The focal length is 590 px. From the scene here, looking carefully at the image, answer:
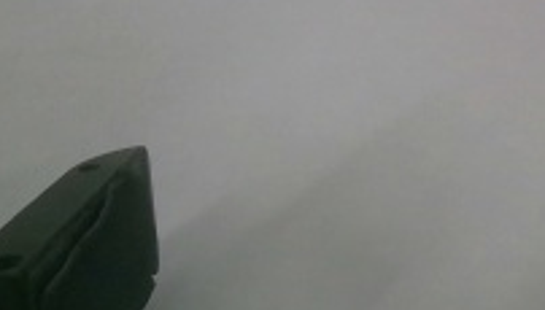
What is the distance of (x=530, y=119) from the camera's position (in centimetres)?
15.7

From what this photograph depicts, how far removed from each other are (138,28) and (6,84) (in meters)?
0.033

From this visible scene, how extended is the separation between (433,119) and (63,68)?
9.2 centimetres

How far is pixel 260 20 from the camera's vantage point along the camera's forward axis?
15.5 cm

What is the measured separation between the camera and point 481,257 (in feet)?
0.451

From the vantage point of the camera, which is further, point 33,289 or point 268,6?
point 268,6

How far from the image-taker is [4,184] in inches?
4.97

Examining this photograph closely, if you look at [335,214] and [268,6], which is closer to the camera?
[335,214]

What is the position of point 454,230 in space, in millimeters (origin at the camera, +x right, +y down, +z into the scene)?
(44, 18, 139)

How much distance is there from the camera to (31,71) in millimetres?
138

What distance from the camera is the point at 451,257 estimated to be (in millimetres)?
136

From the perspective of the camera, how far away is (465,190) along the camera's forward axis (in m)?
0.145

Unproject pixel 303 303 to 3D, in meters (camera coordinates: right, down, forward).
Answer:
(0.007, 0.032, 0.126)

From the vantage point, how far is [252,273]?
0.127m

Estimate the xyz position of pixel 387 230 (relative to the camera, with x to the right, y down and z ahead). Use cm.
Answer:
(2.7, 1.8, 13.6)

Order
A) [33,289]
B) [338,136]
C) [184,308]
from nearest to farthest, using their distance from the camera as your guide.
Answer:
[33,289] → [184,308] → [338,136]

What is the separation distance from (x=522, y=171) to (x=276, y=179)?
2.60 inches

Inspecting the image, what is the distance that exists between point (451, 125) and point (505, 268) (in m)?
0.039

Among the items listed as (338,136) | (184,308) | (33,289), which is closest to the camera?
(33,289)

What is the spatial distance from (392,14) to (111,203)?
11.0 cm

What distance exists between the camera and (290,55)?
0.152 metres

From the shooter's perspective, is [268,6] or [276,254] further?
[268,6]

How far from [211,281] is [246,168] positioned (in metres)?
0.027
